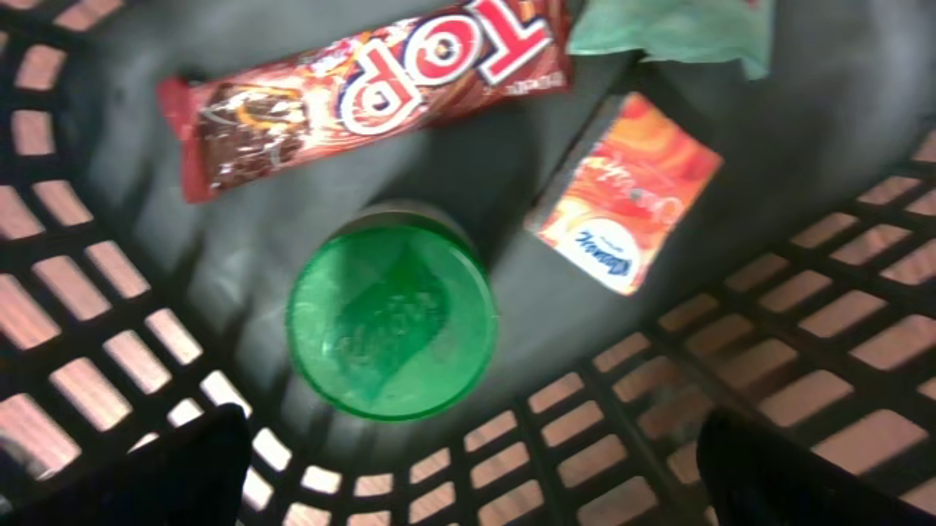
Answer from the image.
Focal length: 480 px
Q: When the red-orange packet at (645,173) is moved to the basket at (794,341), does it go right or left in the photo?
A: Right.
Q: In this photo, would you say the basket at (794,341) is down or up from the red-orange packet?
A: Down.
